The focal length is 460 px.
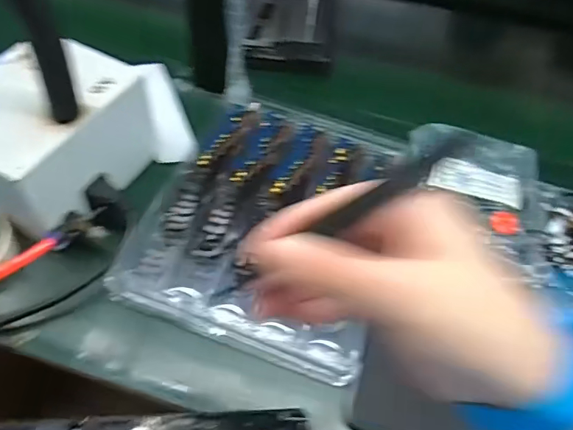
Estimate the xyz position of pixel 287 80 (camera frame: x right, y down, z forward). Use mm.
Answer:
(0, -225, 789)

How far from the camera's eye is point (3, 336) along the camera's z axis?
37.2 cm

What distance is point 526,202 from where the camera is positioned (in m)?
0.488

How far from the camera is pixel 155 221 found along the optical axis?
0.420m

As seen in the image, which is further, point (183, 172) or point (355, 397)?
point (183, 172)

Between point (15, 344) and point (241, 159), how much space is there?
27.0 centimetres

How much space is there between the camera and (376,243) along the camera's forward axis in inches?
6.89

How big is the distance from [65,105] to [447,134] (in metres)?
0.378

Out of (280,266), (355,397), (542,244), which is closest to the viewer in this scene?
(280,266)

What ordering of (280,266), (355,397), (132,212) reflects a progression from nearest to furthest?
1. (280,266)
2. (355,397)
3. (132,212)

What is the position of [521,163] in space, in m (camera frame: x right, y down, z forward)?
(0.254, -0.054, 0.518)

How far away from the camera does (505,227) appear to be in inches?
18.38

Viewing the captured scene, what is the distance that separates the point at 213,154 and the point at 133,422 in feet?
0.967

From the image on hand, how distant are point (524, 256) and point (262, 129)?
28.9cm

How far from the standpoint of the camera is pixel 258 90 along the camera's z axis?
0.740 meters

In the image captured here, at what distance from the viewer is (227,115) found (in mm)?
516

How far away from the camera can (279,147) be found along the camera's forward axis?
48.8cm

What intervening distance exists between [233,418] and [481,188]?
351 mm

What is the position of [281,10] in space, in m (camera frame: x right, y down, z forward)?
(-0.009, -0.298, 0.693)

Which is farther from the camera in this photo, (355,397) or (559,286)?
(559,286)

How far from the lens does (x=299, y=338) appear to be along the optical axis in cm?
36.8

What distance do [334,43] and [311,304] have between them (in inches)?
37.52

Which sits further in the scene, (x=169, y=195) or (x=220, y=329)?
(x=169, y=195)
